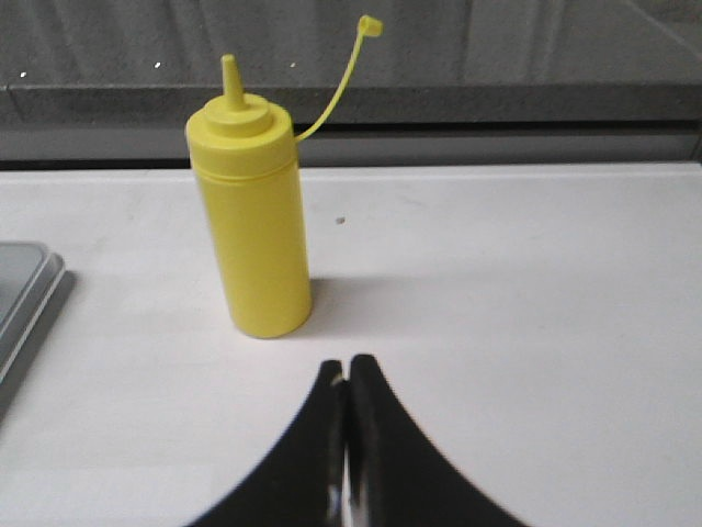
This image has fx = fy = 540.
**0.3 metres: is the point at (x=684, y=195) farther than that from the camera?
A. No B. Yes**
B.

**Is the distance from the camera to the point at (x=326, y=221) greater than the distance to the point at (x=70, y=378)?
A. No B. Yes**
B.

**Report the depth value at the point at (x=247, y=168).
A. 0.30 metres B. 0.15 metres**
A.

**Given 0.47 metres, is the point at (x=180, y=458) nearer the camera than that?
A. No B. Yes**
B.

**From the viewpoint of this shot, is the point at (x=513, y=401) under 0.88 metres away?
A. No B. Yes**
B.

